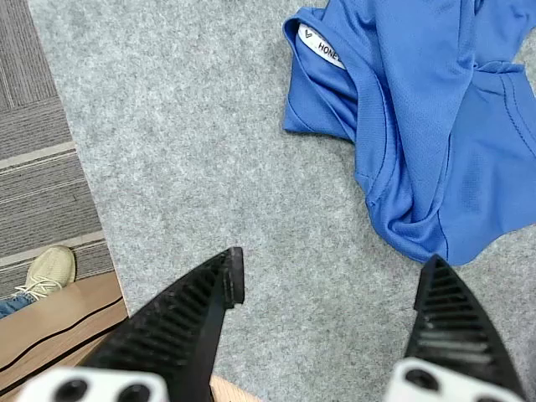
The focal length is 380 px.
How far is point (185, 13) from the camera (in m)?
0.258
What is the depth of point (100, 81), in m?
0.262
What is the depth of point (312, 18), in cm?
22.2
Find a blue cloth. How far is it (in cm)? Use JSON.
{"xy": [432, 102], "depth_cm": 22.1}
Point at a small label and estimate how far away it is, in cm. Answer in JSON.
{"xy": [310, 37], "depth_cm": 22.9}
